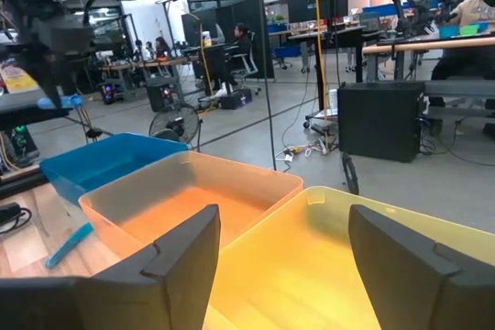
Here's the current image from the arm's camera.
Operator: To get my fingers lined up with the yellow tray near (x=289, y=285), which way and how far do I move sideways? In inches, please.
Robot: Right by 0.8 in.
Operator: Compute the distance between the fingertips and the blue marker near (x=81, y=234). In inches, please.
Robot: 16.8 in.
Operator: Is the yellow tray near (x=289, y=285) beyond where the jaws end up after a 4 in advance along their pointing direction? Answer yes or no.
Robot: Yes.
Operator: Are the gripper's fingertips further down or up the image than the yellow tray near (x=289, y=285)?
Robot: Up.
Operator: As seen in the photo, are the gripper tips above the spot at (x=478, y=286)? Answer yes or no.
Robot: Yes.
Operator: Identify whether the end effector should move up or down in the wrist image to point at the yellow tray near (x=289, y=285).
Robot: Down.
